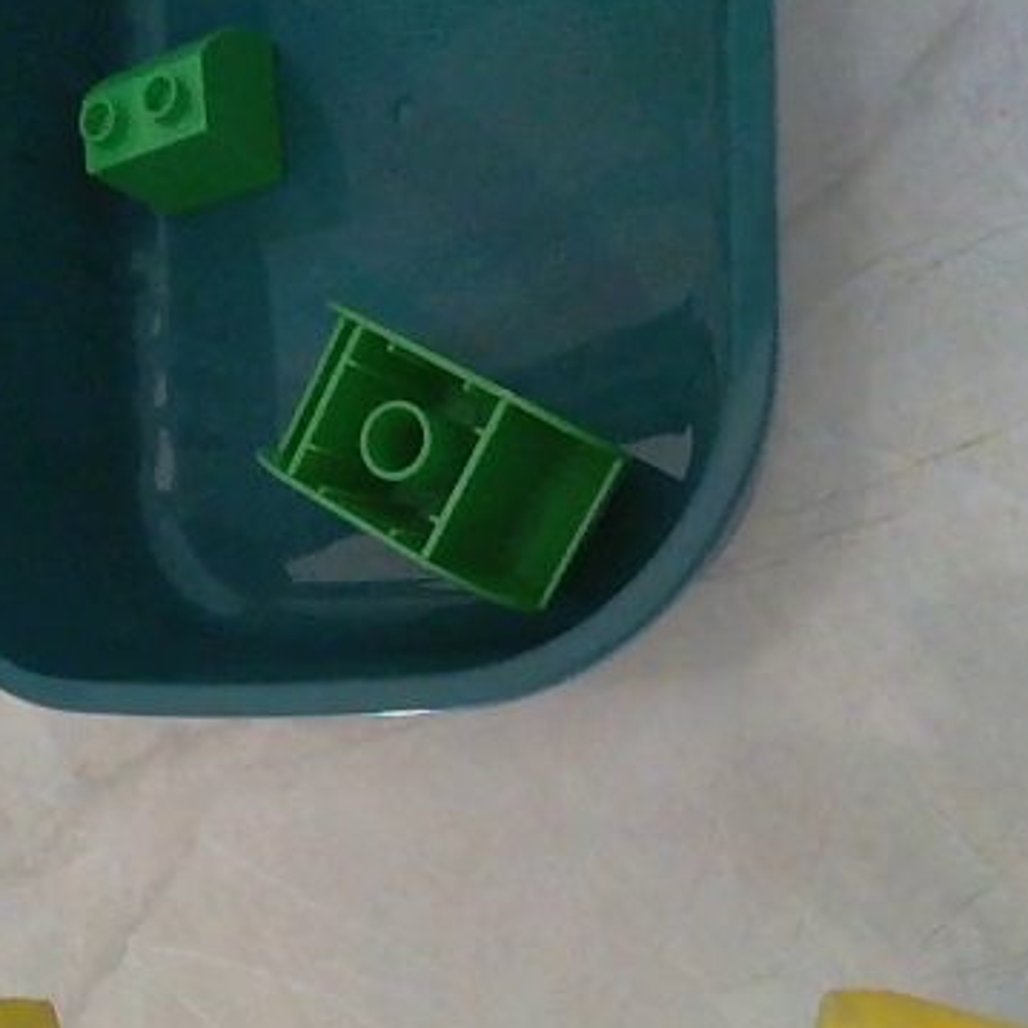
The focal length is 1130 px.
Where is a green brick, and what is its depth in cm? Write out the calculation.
Position in the image: (184, 127)
Edge pixels: (86, 159), (275, 99)
Apparent span = sqrt((275 - 86)^2 + (159 - 99)^2) = 198 px
Actual span: about 4.2 cm
Depth = focal length * actual span / apparent span = 1130 * 4.2 / 198 = 24.0 cm
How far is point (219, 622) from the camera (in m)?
0.249
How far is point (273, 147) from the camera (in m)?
0.244
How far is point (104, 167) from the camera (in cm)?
23.5
